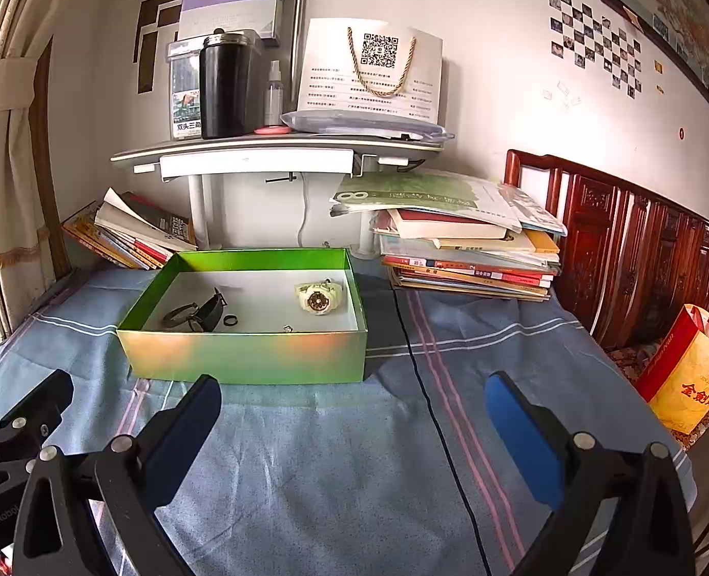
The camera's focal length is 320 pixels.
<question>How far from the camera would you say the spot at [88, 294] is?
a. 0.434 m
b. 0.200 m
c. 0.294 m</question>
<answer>a</answer>
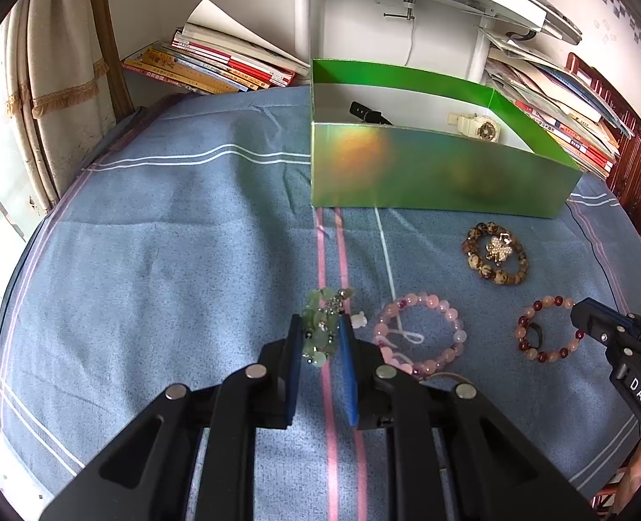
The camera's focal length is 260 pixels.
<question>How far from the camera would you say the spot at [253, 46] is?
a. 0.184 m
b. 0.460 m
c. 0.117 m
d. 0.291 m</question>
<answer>d</answer>
